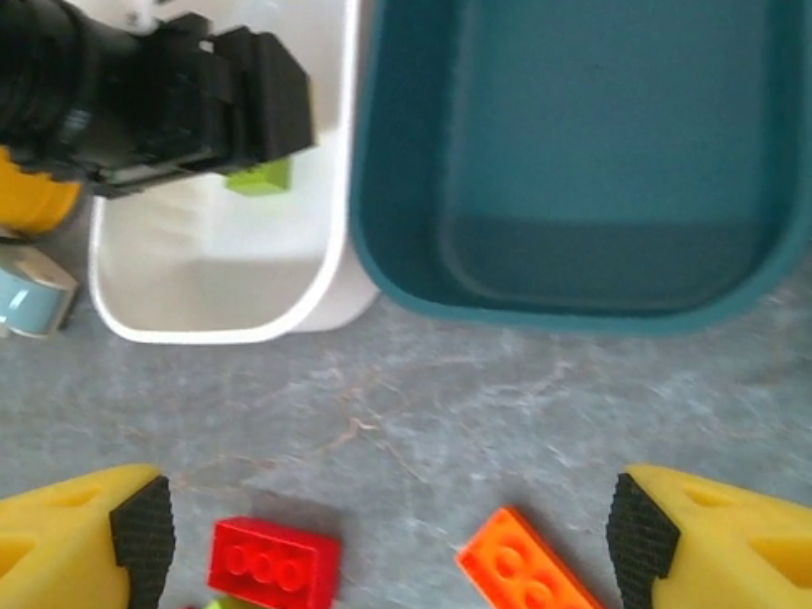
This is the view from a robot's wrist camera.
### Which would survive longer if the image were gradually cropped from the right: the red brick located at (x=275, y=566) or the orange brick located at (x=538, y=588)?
the red brick

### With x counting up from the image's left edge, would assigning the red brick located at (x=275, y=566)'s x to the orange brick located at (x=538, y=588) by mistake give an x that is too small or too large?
too small

